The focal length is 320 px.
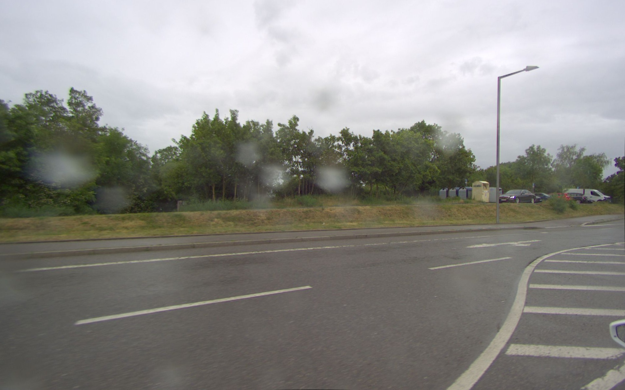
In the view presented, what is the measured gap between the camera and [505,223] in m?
16.2

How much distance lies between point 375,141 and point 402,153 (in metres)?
3.59

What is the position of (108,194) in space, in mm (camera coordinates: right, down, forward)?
(-17506, -222, 27159)

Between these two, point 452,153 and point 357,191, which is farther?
point 452,153

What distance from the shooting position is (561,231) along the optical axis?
540 inches

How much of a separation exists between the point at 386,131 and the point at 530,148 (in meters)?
25.4

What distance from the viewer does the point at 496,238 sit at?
446 inches

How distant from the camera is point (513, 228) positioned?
14.8 meters

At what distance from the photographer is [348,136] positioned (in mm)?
25200

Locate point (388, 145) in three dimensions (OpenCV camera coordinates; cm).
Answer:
(619, -418, 2704)

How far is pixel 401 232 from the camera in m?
12.5

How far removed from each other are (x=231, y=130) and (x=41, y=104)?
22.3 meters

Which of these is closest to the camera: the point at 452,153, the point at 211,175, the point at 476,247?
the point at 476,247

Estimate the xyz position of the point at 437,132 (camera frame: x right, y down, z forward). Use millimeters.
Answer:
(16165, -8203, 42241)

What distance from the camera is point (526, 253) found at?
8.42m

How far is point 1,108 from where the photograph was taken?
15.1 meters

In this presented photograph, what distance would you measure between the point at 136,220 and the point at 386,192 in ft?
72.1

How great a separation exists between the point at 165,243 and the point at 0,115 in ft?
40.5

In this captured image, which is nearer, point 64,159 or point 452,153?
point 64,159

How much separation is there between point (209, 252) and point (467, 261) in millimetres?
5944

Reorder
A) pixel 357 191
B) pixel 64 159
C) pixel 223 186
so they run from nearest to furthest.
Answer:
1. pixel 64 159
2. pixel 223 186
3. pixel 357 191

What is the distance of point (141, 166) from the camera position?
29.0m

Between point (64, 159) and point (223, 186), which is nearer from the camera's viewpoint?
point (64, 159)
